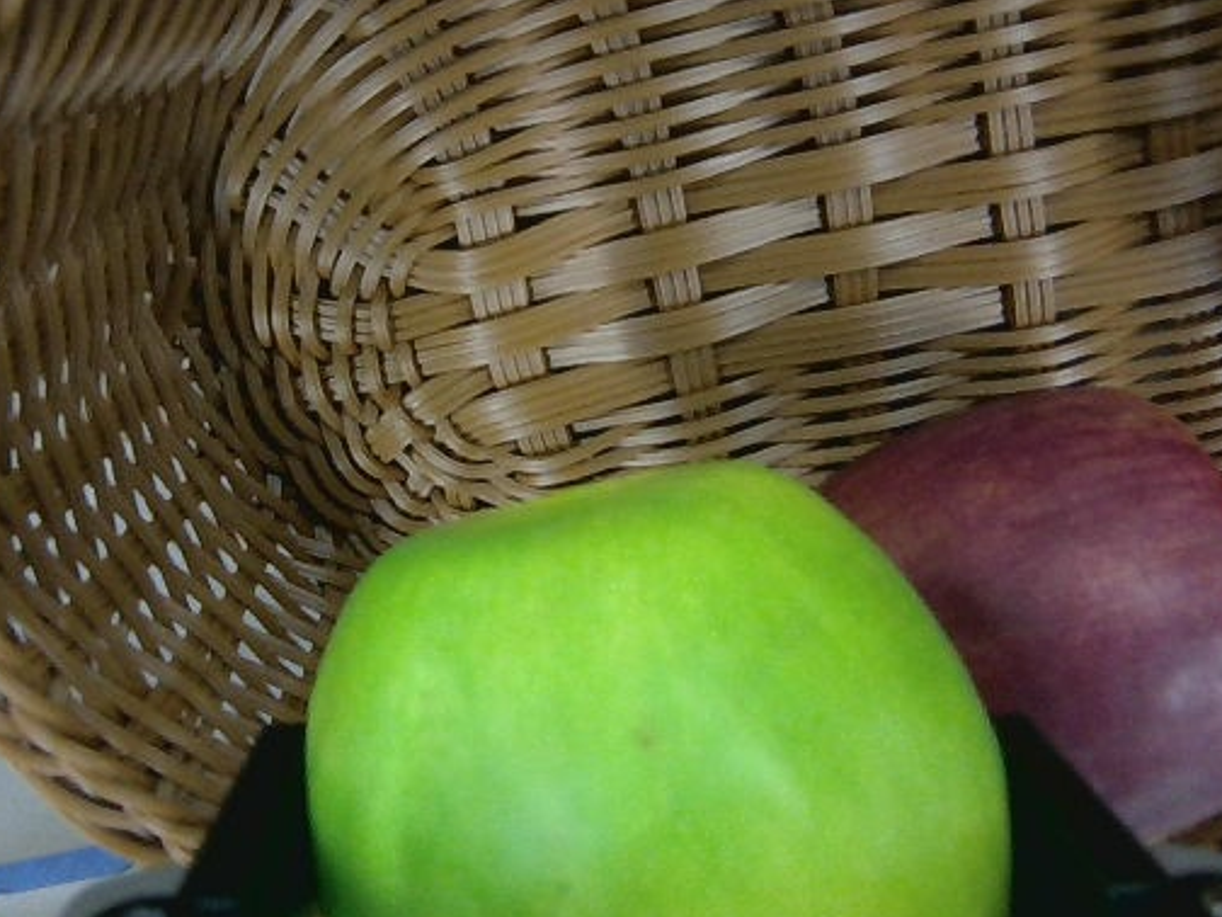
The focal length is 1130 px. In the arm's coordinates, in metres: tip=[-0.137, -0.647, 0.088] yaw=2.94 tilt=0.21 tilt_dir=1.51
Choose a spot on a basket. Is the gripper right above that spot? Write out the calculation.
Basket: at (338, 161)
Where the gripper would land: (602, 517)
Error right in the image ≈ -0.047 m
Error up in the image ≈ 0.074 m
Image right, in the arm's axes = (cos(yaw), sin(yaw)) = (cos(2.94), sin(2.94)) = (-0.980, 0.200)
Image up, in the arm's axes = (-sin(yaw), cos(yaw)) = (-0.200, -0.980)
Move = error right · image right + error up · image up = -0.047 · (-0.980, 0.200) + 0.074 · (-0.200, -0.980) = (0.031, -0.082) m
New position = tip + move = (-0.137, -0.647) + (0.031, -0.082) = (-0.106, -0.729) m
Length of the move = √(0.031² + (-0.082)²) = 0.088 m
Lined up (within 0.02 m)? 0.088 ≥ 0.02, so no
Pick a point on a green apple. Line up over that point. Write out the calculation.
Green apple: at (655, 697)
Where the gripper would land: (602, 517)
Error right in the image ≈ -0.001 m
Error up in the image ≈ 0.031 m, ignoring height (the point only appears below the landing spot because of the viewpoint)
Image right, in the arm's axes = (cos(yaw), sin(yaw)) = (cos(2.94), sin(2.94)) = (-0.980, 0.200)
Image up, in the arm's axes = (-sin(yaw), cos(yaw)) = (-0.200, -0.980)
Move = error right · image right + error up · image up = -0.001 · (-0.980, 0.200) + 0.031 · (-0.200, -0.980) = (-0.005, -0.031) m
New position = tip + move = (-0.137, -0.647) + (-0.005, -0.031) = (-0.142, -0.678) m
Length of the move = √((-0.005)² + (-0.031)²) = 0.031 m
Lined up to begin with (within 0.02 m)? 0.031 ≥ 0.02, so no
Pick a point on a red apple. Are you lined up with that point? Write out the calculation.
Red apple: at (1070, 532)
Where the gripper would land: (602, 517)
Error right in the image ≈ 0.067 m
Error up in the image ≈ 0.024 m
Image right, in the arm's axes = (cos(yaw), sin(yaw)) = (cos(2.94), sin(2.94)) = (-0.980, 0.200)
Image up, in the arm's axes = (-sin(yaw), cos(yaw)) = (-0.200, -0.980)
Move = error right · image right + error up · image up = 0.067 · (-0.980, 0.200) + 0.024 · (-0.200, -0.980) = (-0.070, -0.010) m
New position = tip + move = (-0.137, -0.647) + (-0.070, -0.010) = (-0.207, -0.657) m
Length of the move = √((-0.070)² + (-0.010)²) = 0.071 m
Lined up (within 0.02 m)? 0.071 ≥ 0.02, so no
